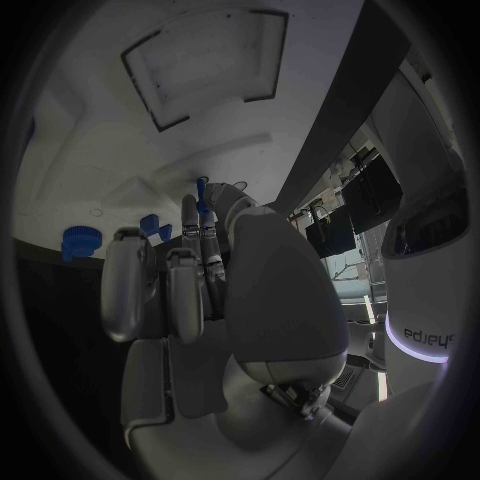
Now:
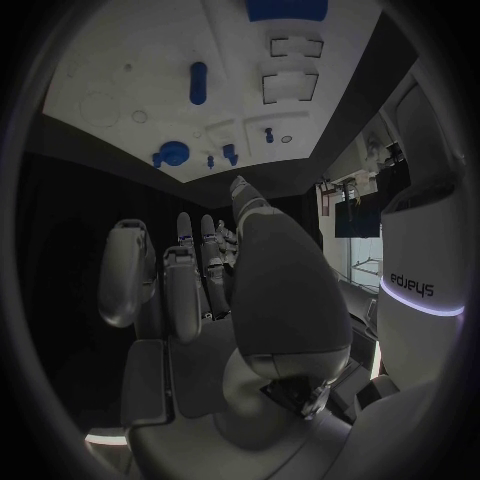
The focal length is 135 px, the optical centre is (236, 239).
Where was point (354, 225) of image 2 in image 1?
[328, 244]
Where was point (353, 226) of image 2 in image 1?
[327, 245]
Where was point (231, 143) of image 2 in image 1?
[150, 213]
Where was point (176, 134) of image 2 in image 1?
[69, 219]
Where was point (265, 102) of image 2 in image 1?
[162, 125]
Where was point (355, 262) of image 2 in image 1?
[334, 274]
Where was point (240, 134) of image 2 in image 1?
[158, 198]
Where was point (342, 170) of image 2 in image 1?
[307, 194]
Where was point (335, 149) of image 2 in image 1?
[309, 181]
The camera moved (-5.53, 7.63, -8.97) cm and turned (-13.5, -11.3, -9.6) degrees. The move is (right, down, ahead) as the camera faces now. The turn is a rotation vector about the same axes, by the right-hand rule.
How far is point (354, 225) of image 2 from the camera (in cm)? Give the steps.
In image 1: (328, 244)
Lens distortion: too large to triangulate
Estimated depth ≈ 106.1 cm
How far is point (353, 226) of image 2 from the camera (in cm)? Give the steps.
In image 1: (327, 245)
Lens distortion: too large to triangulate
Estimated depth ≈ 107.1 cm
